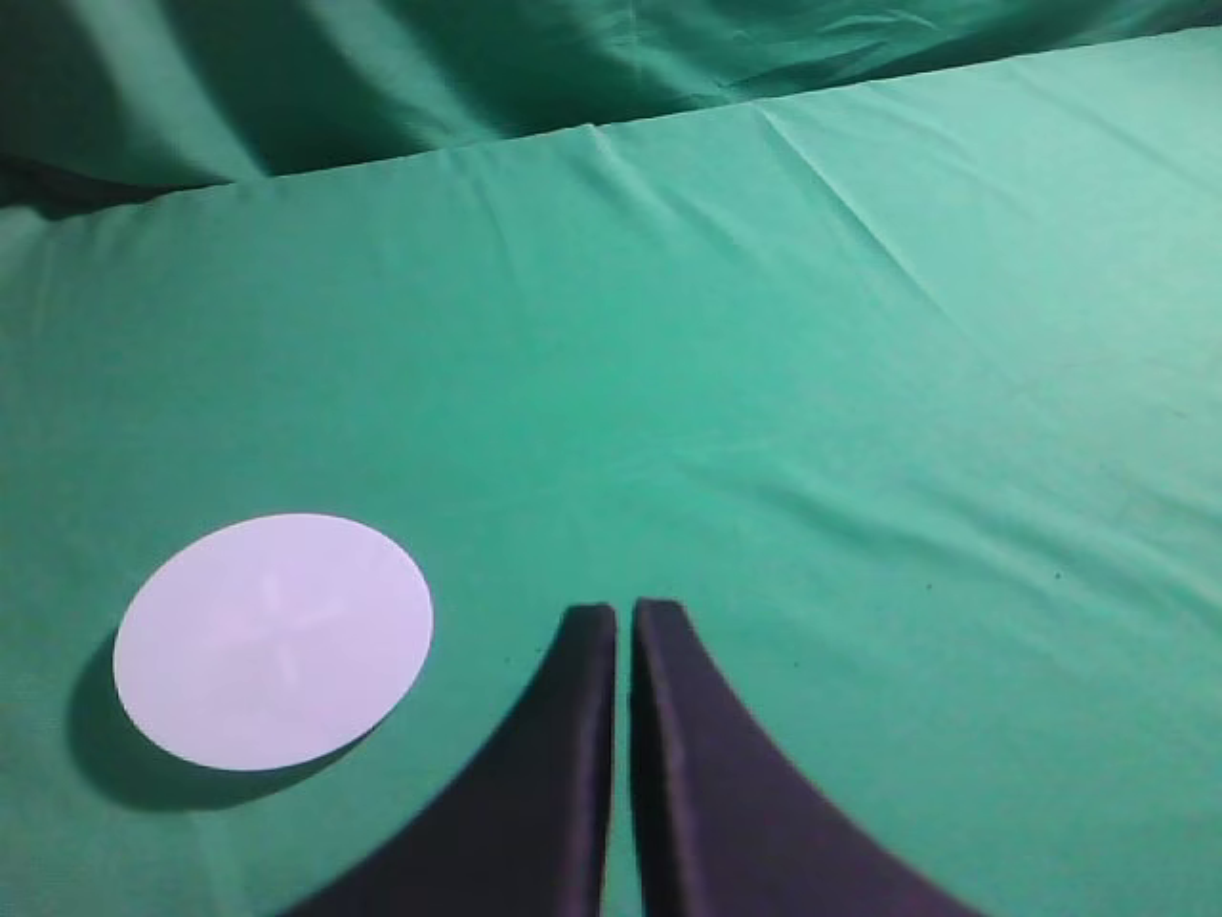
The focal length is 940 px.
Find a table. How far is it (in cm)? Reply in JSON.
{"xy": [802, 344], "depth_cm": 50.7}
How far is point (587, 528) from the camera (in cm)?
41.7
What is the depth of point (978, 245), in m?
0.567
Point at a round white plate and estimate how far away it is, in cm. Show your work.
Pixel: (273, 640)
Opposite edges: (115, 642), (430, 642)
Span in pixels = 430 - 115 = 315 px
Actual span ≈ 11.8 cm
Depth = focal length · actual span / span in pixels = 940 · 11.8 / 315 = 35.2 cm
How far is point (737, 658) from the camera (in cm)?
36.5
